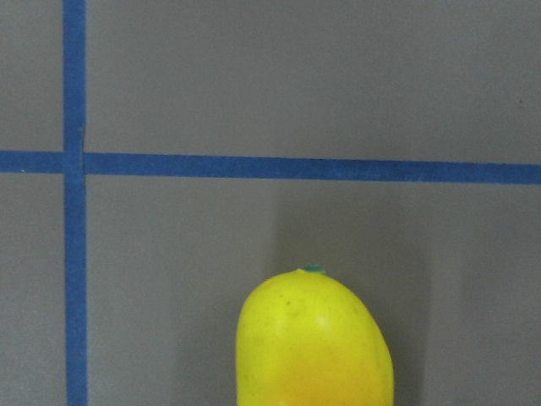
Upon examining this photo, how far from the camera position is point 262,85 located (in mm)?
178

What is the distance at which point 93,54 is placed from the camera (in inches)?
6.89

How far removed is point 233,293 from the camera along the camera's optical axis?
7.36 inches

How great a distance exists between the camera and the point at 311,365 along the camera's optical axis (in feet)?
0.437

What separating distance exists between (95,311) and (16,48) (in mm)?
124

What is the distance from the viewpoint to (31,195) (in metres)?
0.180

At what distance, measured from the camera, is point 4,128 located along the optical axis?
177mm

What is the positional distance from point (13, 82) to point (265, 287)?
144 mm

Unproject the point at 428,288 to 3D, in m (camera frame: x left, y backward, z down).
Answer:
(-0.076, -0.189, 0.040)

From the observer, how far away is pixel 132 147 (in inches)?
7.05

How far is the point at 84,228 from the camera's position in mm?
182

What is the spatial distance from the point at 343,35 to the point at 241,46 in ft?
0.152

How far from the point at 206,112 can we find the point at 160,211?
5.0 centimetres

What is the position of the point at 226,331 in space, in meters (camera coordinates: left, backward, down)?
(0.021, -0.188, 0.060)

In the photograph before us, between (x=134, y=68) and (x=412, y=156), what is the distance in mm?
133

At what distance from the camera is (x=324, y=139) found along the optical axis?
18.1 cm

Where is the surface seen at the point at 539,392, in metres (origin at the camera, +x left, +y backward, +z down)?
(-0.135, -0.196, 0.094)

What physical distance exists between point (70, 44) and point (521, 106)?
0.680ft
